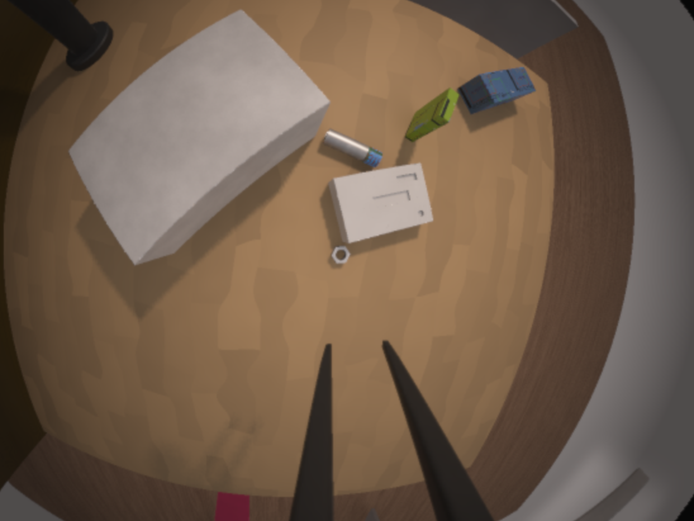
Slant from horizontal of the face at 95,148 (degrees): 0
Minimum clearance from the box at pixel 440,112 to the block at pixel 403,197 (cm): 4
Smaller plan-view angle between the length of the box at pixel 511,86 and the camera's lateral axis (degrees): 27
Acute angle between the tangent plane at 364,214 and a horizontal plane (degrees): 0
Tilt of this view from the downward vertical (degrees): 16
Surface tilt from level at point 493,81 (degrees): 1
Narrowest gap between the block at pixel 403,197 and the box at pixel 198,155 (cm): 6
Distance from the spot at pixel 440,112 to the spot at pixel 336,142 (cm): 12
